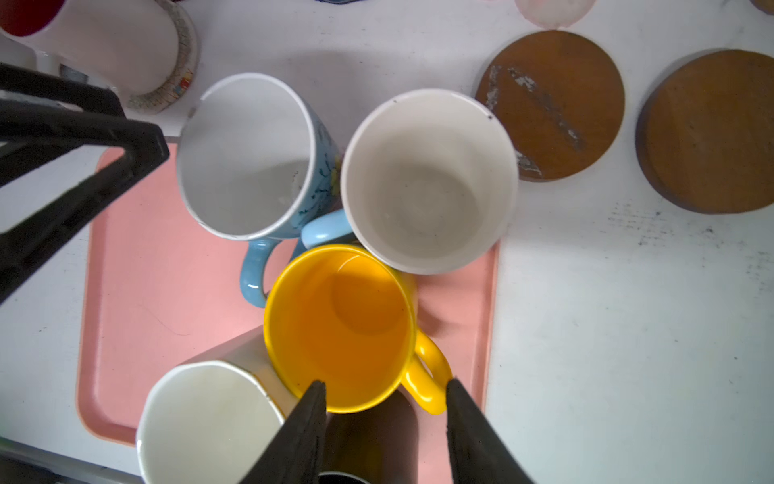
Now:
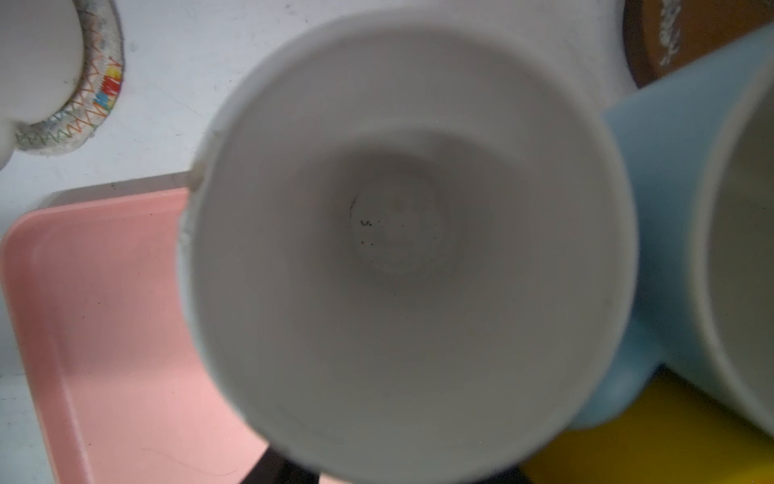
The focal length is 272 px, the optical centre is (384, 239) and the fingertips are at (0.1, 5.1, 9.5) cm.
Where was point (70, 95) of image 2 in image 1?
[162, 84]
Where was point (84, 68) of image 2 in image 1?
[173, 71]
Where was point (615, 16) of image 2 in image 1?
[473, 84]
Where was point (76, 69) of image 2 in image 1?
[169, 71]
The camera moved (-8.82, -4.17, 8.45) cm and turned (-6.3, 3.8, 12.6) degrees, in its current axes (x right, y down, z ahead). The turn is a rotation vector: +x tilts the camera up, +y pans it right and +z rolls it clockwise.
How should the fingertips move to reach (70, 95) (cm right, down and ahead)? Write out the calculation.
Same point in image 1: (162, 84)
Lens distortion: small
With the camera's turn undone = (162, 84) rotated by (6.3, -3.8, -12.6) degrees = (77, 93)
Disparity in x = 77 - 70 = 7 px, too small to triangulate
Estimated depth ≈ 14.5 cm
Right of the camera ≈ -16.8 cm
Down from the camera ≈ -7.1 cm
From the fingertips = (right, down, depth) - fingertips = (-16.8, -7.1, 14.5) - (0.1, 5.1, 9.5) = (-16.9, -12.2, 5.0) cm
If I closed now, would that point be between the fingertips? no
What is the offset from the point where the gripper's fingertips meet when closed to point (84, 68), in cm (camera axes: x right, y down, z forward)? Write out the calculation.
Same point in image 1: (173, 71)
Lens distortion: small
With the camera's turn undone = (173, 71) rotated by (6.3, -3.8, -12.6) degrees = (85, 75)
Disparity in y = 75 - 68 = 7 px, too small to triangulate
Estimated depth ≈ 14.6 cm
Right of the camera ≈ -16.2 cm
Down from the camera ≈ -8.6 cm
From the fingertips = (right, down, depth) - fingertips = (-16.2, -8.6, 14.6) - (0.1, 5.1, 9.5) = (-16.3, -13.7, 5.1) cm
If I closed now, would that point be between the fingertips? no
